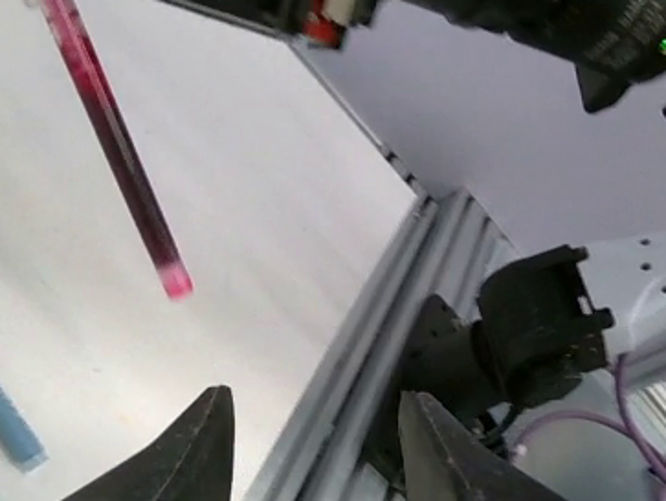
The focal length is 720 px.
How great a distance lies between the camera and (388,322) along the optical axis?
1.838 feet

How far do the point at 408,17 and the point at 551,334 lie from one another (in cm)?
40.7

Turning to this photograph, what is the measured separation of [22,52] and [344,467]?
0.316m

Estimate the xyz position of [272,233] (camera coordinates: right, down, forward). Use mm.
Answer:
(-43, -11, 511)

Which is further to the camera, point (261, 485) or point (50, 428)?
point (261, 485)

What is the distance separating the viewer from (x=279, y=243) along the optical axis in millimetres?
513

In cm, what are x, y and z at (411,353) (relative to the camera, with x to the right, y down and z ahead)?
(5.9, 7.8, 53.5)

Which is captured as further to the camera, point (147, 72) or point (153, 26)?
point (153, 26)

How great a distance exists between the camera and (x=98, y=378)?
0.350m

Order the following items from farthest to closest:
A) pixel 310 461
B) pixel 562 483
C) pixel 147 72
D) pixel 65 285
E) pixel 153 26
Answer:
1. pixel 562 483
2. pixel 153 26
3. pixel 147 72
4. pixel 310 461
5. pixel 65 285

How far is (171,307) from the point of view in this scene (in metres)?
0.409

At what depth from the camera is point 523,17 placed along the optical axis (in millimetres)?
231

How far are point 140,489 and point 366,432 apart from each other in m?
0.390

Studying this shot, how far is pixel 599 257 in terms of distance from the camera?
0.451 meters

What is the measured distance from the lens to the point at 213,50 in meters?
0.581

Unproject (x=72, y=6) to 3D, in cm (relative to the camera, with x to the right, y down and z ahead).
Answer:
(-7.7, -7.2, 21.8)

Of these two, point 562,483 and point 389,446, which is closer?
point 389,446

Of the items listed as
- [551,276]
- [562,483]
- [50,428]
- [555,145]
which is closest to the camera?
[50,428]

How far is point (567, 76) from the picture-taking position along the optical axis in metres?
0.703

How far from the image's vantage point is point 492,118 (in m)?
0.746

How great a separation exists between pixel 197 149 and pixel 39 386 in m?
0.224

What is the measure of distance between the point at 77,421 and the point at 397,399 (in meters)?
0.239

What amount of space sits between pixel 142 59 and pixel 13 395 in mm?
278
